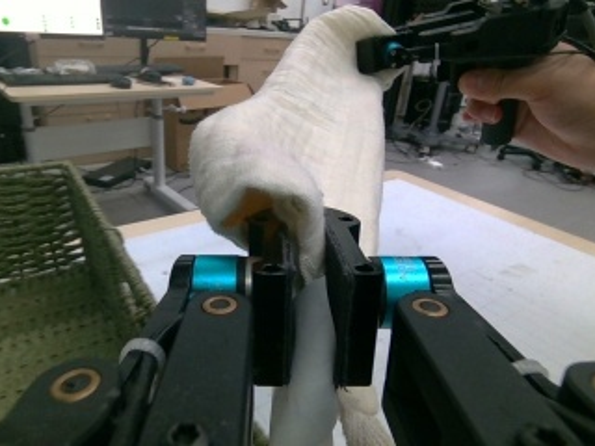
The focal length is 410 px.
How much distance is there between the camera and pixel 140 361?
62 millimetres

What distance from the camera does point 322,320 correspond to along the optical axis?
0.098m

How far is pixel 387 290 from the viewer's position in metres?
0.085

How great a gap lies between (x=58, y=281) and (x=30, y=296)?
1.12 inches

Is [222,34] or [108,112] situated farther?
[222,34]

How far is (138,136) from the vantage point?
6.355 ft

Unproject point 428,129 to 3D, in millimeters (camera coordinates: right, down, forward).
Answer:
(1188, -860, 3813)

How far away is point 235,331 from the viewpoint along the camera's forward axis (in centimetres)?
6.5

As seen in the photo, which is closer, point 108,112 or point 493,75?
point 493,75

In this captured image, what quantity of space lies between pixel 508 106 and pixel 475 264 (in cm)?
24.9

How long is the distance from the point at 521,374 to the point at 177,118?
98.33 inches

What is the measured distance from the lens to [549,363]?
1.233 feet

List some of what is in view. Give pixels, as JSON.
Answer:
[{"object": "towel", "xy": [304, 138]}]

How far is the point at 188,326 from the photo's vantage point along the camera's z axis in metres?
0.066

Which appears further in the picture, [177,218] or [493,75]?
[177,218]

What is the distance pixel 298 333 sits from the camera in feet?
0.312

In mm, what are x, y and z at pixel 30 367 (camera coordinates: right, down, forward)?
(-204, 110, 289)

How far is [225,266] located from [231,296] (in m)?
0.014
